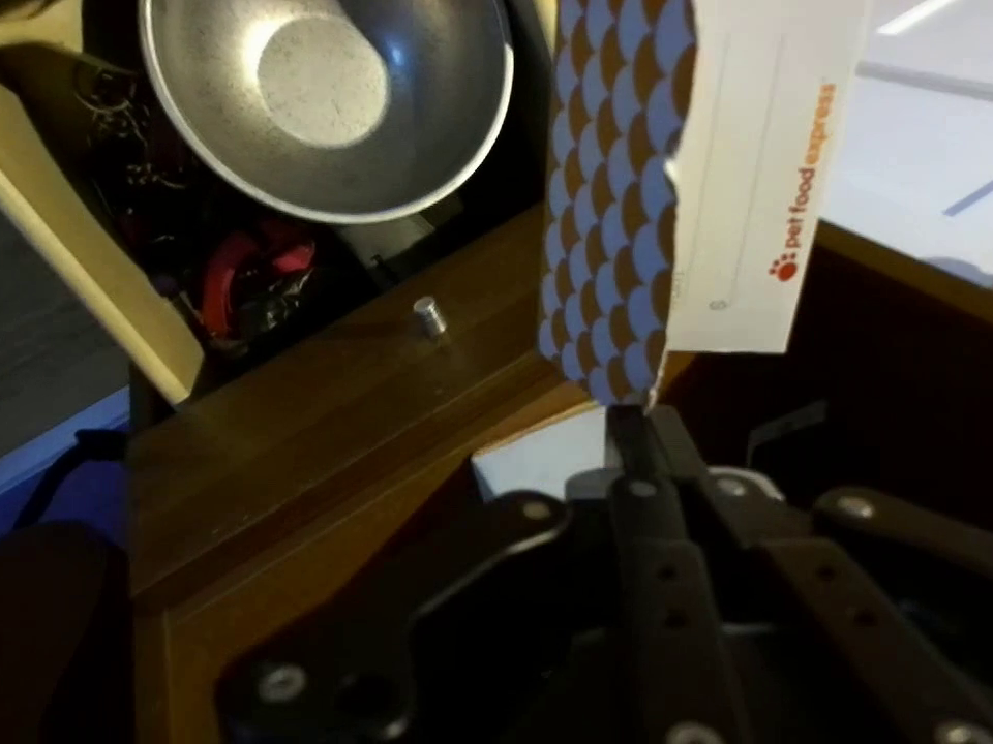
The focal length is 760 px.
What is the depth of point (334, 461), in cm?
33.7
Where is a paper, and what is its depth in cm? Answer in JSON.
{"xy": [753, 187], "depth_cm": 15.3}
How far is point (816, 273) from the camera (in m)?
0.36
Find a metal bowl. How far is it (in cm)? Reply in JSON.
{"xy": [323, 82], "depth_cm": 46.9}
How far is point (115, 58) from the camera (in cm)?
43.0
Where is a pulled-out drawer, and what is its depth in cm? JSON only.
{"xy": [43, 227], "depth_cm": 37.2}
